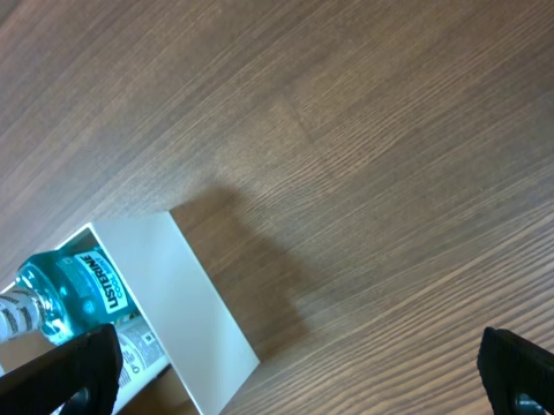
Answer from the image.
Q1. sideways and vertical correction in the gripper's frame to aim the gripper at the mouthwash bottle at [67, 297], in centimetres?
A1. The gripper should go 17.7 cm to the left and 10.2 cm down.

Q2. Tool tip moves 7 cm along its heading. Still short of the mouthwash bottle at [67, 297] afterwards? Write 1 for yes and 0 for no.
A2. 1

